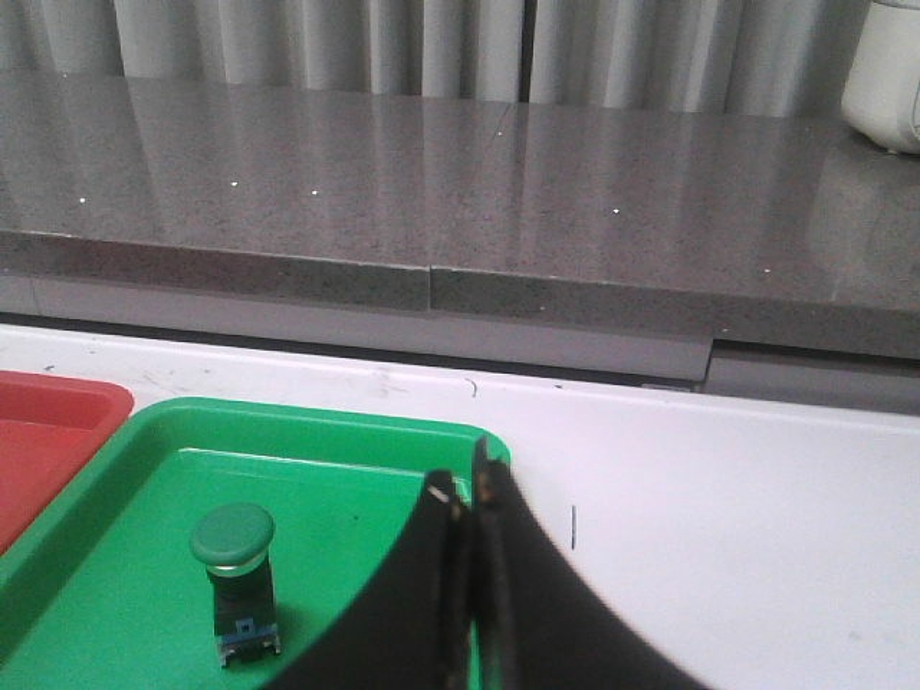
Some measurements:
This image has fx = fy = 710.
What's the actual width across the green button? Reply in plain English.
About 3.6 centimeters across.

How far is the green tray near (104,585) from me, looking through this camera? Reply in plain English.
That's 38.9 centimeters.

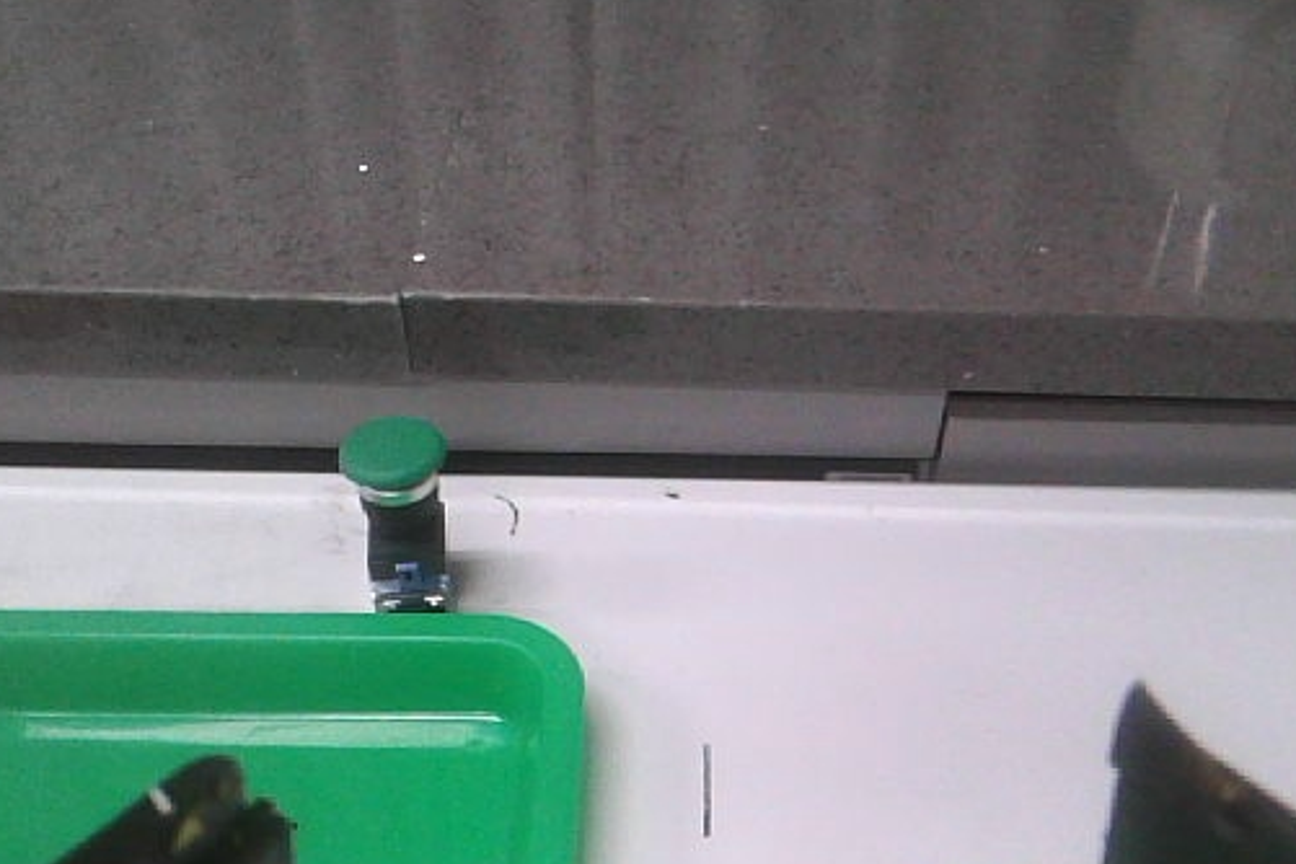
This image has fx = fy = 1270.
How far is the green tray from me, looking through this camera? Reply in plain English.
That's 45.0 centimeters.

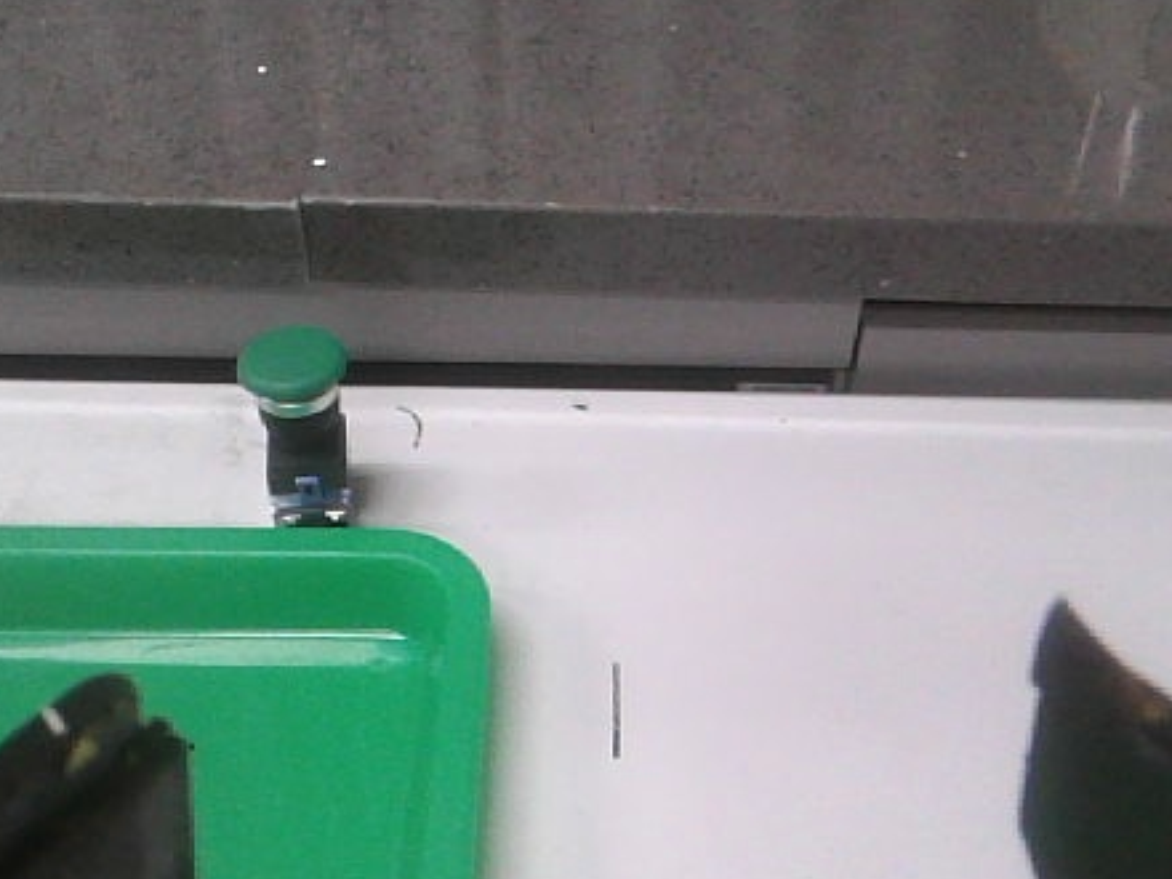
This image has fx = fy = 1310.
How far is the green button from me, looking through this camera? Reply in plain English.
That's 45.7 centimeters.

